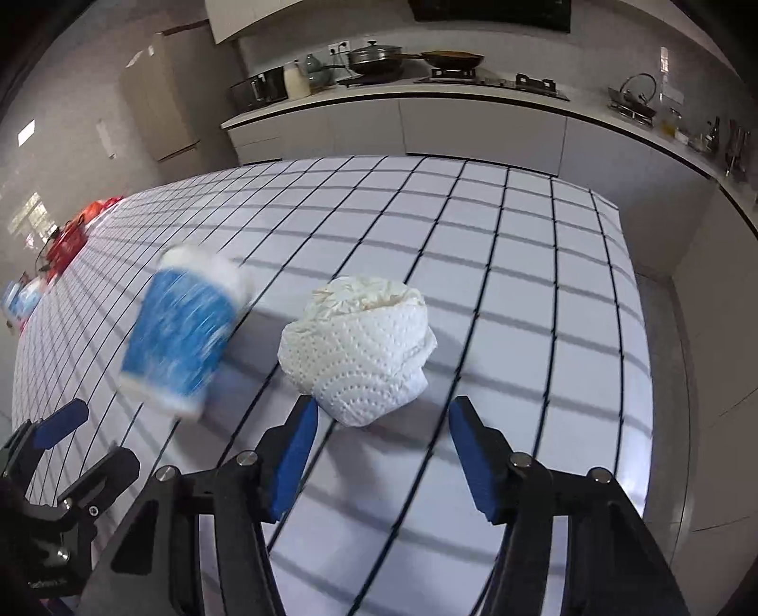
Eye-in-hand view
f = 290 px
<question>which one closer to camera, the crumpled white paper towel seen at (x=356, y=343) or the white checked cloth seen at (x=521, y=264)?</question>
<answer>The crumpled white paper towel</answer>
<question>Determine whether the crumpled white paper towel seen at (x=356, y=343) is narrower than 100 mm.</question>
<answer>Yes</answer>
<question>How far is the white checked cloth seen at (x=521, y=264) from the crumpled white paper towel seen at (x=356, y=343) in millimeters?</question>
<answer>126 mm</answer>
